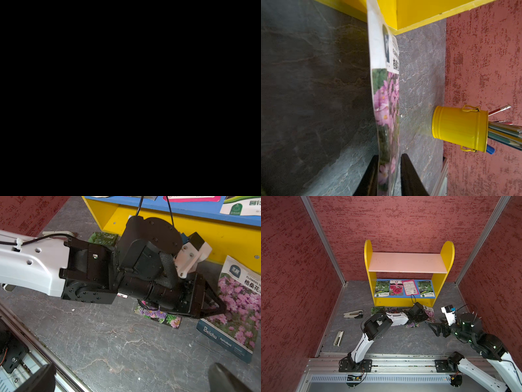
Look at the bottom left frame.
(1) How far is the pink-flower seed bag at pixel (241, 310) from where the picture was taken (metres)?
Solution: 0.334
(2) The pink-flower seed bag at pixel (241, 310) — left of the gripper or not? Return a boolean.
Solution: False
